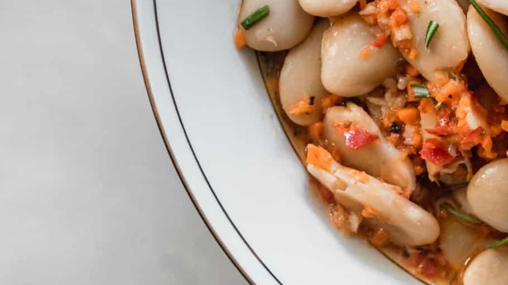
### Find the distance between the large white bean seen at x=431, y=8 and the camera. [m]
0.270

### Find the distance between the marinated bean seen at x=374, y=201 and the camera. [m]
0.273

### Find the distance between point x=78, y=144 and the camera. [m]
0.320

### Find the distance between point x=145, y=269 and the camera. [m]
0.319

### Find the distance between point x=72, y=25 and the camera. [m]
0.321

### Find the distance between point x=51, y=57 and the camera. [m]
0.321

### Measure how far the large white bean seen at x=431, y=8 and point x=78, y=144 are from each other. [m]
0.102

